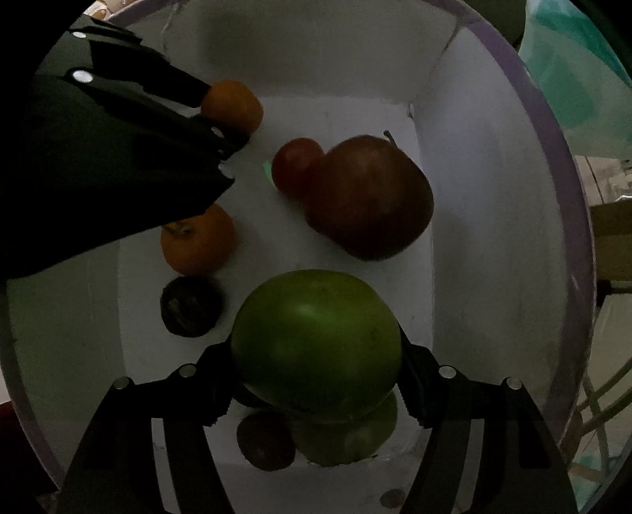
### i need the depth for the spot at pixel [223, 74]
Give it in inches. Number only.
5.0

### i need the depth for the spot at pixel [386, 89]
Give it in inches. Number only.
5.7

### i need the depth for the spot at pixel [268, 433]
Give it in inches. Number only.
5.3

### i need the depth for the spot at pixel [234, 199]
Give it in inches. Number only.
6.7

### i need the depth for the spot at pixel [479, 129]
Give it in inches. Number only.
3.4

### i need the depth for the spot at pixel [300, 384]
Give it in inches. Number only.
2.9

